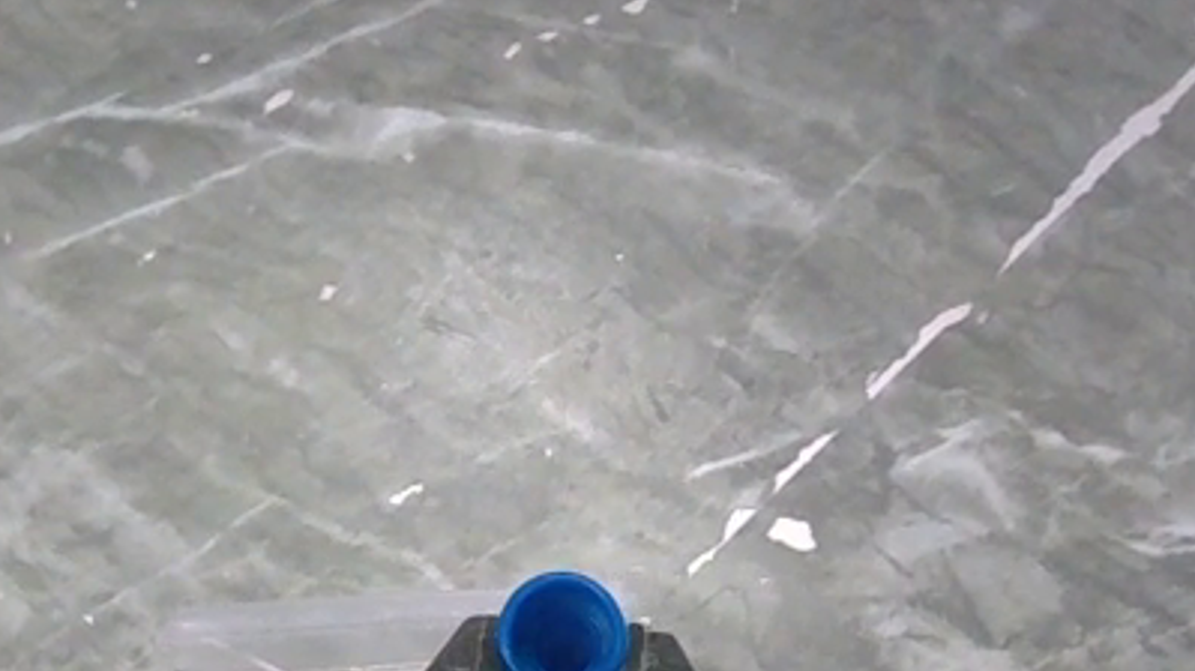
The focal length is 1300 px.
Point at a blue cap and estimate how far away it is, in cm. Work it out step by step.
Location: (561, 627)
Endpoints: (498, 639), (627, 639)
Size in pixels = 627 - 498 = 129 px
True size ≈ 1.4 cm
Depth = focal length × true size / size in pixels = 1300 × 1.4 / 129 = 14.1 cm
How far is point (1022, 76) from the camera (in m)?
0.289
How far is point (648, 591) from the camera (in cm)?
24.6
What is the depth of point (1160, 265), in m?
0.274
